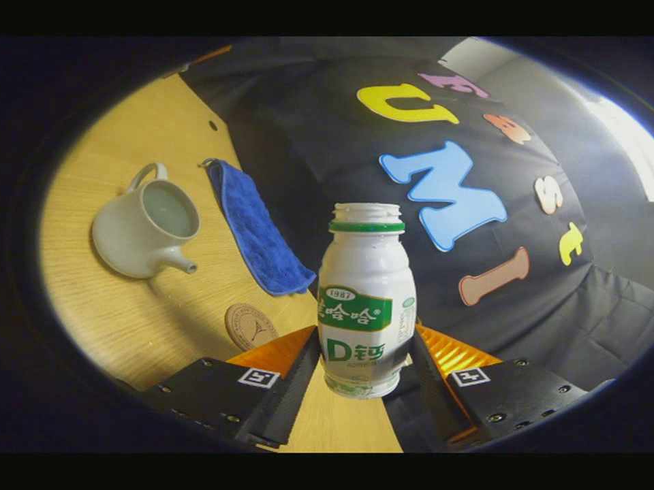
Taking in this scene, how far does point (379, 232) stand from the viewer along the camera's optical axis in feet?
0.32

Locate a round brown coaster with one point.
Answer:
[251,327]

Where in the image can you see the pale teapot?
(145, 231)

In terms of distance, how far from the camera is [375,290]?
9.4cm

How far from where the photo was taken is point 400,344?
0.342 feet

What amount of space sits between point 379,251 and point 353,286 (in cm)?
2.3

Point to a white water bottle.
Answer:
(366, 286)

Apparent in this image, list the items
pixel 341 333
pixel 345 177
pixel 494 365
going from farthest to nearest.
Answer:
pixel 345 177 > pixel 341 333 > pixel 494 365

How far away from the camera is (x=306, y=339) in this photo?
12.0 centimetres

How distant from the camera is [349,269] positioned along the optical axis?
0.10 metres

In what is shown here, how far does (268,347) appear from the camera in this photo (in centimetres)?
10.7

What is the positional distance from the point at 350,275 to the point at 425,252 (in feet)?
1.60

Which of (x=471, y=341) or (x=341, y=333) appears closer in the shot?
(x=341, y=333)

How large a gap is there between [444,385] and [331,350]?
72 millimetres

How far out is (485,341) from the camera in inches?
20.42

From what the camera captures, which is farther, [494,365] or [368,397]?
[368,397]

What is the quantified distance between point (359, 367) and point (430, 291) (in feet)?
1.66

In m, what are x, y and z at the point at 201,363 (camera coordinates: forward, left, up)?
(0.068, 0.065, -0.063)

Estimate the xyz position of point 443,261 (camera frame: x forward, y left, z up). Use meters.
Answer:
(0.512, -0.324, -0.048)

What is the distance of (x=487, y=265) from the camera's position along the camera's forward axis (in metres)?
0.50
